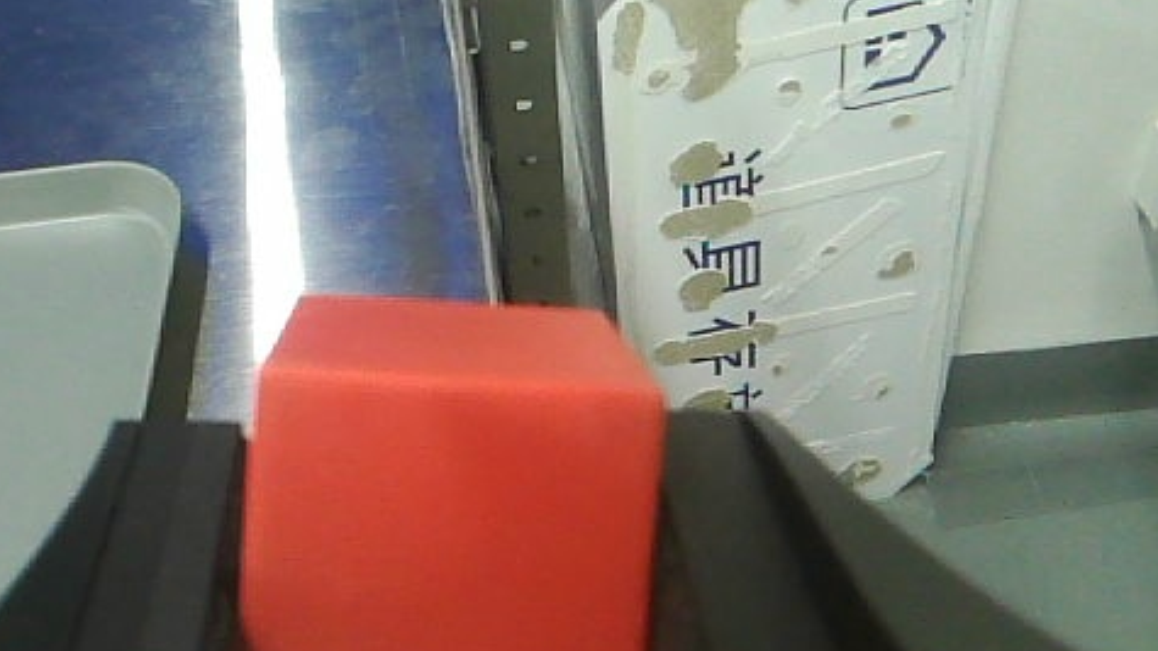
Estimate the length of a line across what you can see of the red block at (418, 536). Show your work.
Real span ≈ 3.2 cm
Endpoints: (244, 525), (655, 551)
Span in the image = √((655 − 244)² + (551 − 525)²) = 412 px
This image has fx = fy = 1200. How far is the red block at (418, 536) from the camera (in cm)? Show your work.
Depth = focal length × real span / span in the image = 1200 × 3.2 / 412 = 9.3 cm
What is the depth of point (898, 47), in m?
0.907
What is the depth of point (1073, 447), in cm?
125.3
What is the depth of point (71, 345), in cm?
37.6
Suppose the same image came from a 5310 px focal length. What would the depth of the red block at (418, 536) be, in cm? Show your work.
Depth = focal length × real span / span in the image = 5310 × 3.2 / 412 = 41.2 cm
